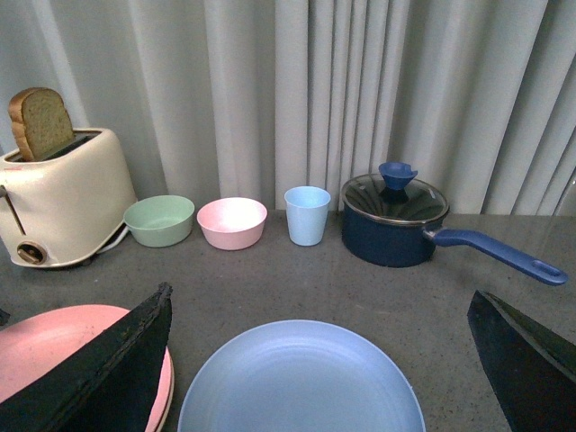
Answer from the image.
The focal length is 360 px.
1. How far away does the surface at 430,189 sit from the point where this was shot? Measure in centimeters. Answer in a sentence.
The surface at 430,189 has a depth from the camera of 59 cm.
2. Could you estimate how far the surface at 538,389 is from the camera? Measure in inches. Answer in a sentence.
From where the picture was taken, the surface at 538,389 is about 3 in away.
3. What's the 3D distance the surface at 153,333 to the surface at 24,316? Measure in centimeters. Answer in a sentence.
Measured point to point, the surface at 153,333 and the surface at 24,316 are 50 cm apart.
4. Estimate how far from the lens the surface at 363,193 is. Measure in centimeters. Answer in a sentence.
From where the picture was taken, the surface at 363,193 is about 58 cm away.
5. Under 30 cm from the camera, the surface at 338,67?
no
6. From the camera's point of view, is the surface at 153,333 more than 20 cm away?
no
